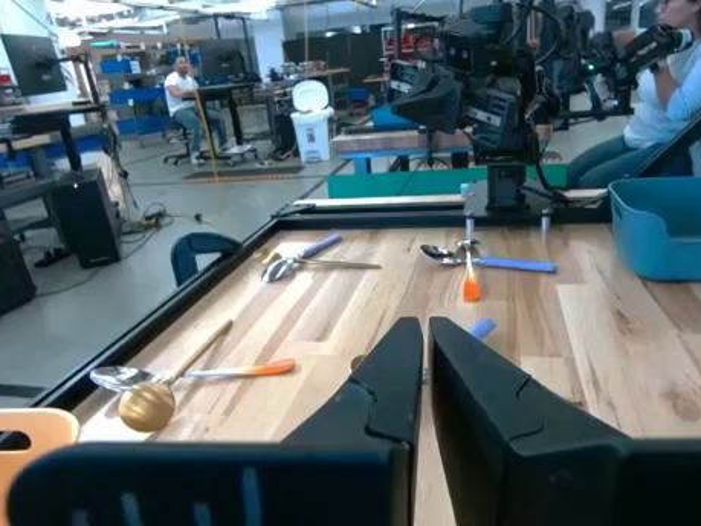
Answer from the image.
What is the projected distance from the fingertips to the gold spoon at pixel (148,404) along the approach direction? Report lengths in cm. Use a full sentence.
The along-axis distance from the fingertips to the gold spoon at pixel (148,404) works out to 22.1 centimetres.
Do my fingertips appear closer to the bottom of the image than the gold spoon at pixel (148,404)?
No.
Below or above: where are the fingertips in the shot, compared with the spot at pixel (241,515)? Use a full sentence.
The fingertips appear above the spot at pixel (241,515) in the shot.
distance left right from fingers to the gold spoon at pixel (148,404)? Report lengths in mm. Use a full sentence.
With respect to the gripper tips, the lateral displacement of the gold spoon at pixel (148,404) is 190 millimetres left.
